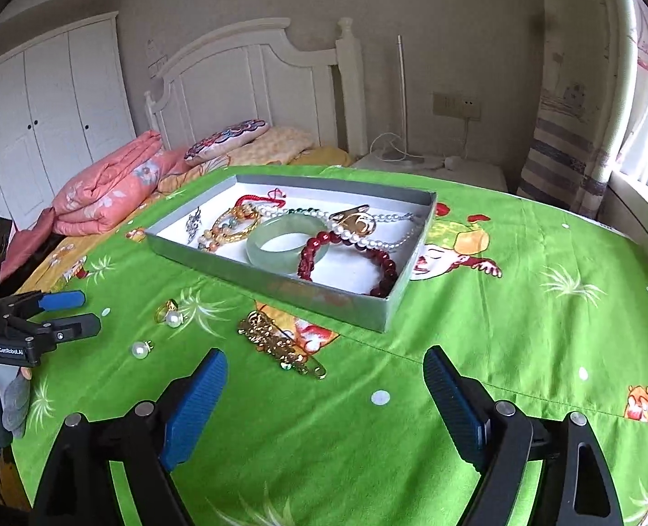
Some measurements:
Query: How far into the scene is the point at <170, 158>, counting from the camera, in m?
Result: ~1.15m
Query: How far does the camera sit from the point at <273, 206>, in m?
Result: ~0.34m
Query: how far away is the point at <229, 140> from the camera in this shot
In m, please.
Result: ~0.94m
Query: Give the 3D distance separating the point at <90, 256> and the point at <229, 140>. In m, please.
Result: ~0.76m
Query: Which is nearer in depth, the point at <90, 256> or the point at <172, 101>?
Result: the point at <90, 256>
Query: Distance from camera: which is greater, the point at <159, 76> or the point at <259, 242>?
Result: the point at <159, 76>
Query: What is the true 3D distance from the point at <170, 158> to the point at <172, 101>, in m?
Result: ~0.58m
